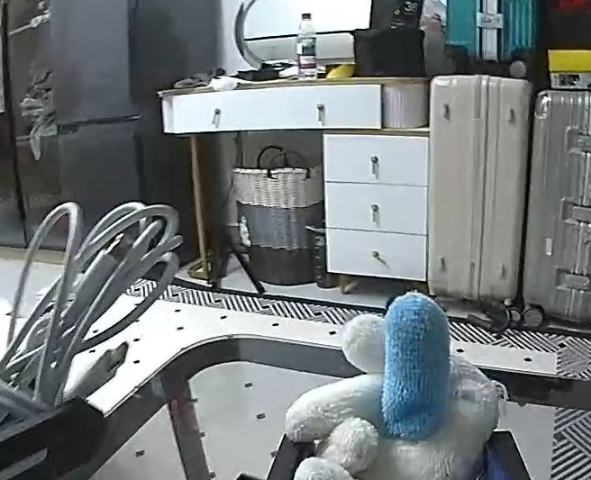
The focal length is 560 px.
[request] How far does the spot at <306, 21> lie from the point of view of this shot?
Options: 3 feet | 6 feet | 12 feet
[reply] 6 feet
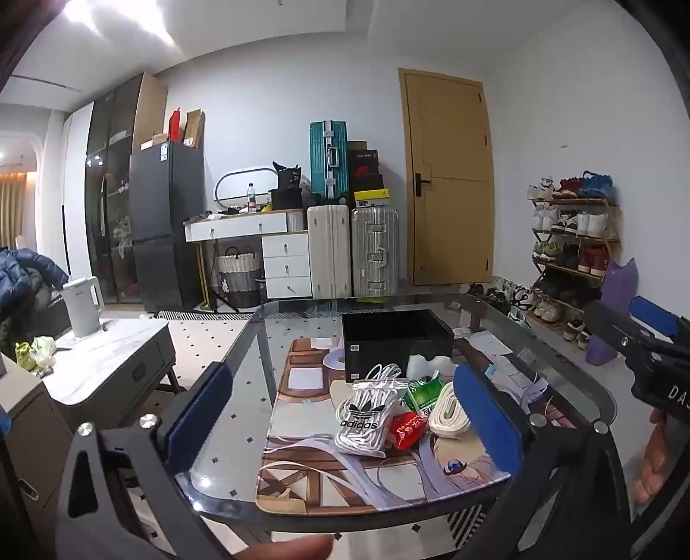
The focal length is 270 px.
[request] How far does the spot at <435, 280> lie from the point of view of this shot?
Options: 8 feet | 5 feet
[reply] 8 feet
